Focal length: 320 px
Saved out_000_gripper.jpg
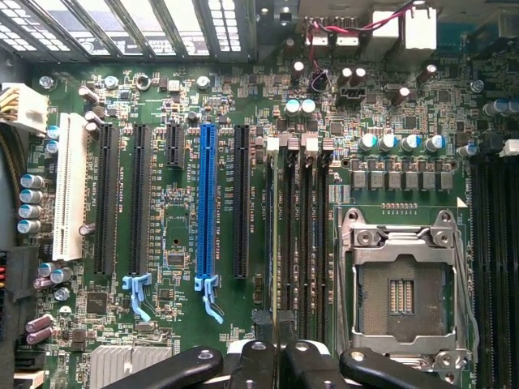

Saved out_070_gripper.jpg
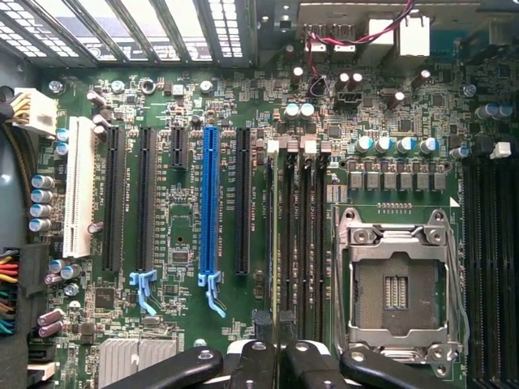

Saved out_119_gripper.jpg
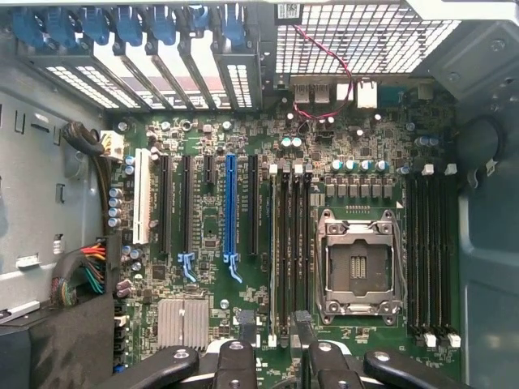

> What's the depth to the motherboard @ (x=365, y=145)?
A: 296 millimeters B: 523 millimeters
A
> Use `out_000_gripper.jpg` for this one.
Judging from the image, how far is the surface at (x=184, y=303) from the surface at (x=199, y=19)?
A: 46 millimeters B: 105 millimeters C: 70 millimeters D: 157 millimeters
D
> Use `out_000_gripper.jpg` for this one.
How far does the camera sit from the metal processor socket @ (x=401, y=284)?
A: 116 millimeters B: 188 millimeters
B
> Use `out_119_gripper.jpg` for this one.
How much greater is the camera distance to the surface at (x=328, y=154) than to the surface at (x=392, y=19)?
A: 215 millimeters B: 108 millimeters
B
